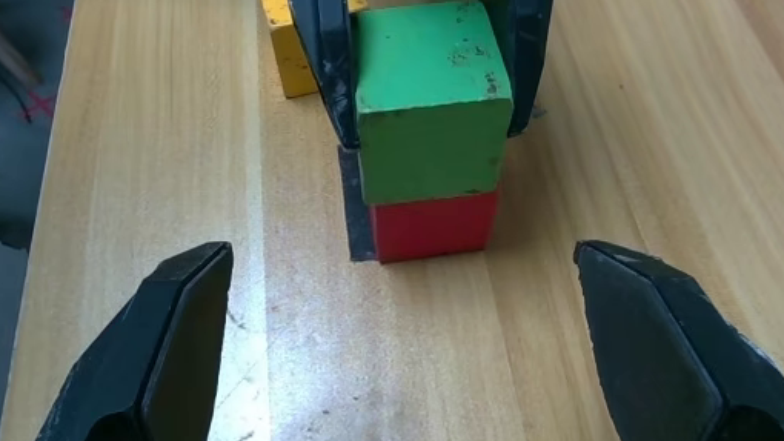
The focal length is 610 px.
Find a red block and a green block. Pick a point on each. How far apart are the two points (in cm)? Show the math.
Red block: at (412, 231), depth ≈ 20.1 cm
Green block: at (432, 92), depth ≈ 15.1 cm
Difference in the image plane ≈ 3.4 cm
Depth difference = 20.1 - 15.1 = 5.0 cm
Distance = √(difference in the image plane² + depth difference²) = √(3.4² + 5.0²) = 6.0 cm
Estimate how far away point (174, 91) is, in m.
0.263
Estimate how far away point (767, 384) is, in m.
0.077
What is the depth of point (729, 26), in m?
0.263
